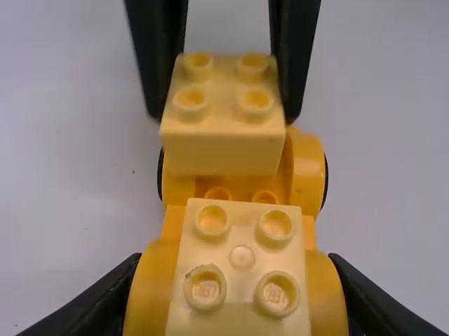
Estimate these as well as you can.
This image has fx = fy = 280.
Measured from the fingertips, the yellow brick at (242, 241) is three centimetres away.
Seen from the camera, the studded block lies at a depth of seven centimetres.
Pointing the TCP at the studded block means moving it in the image up.
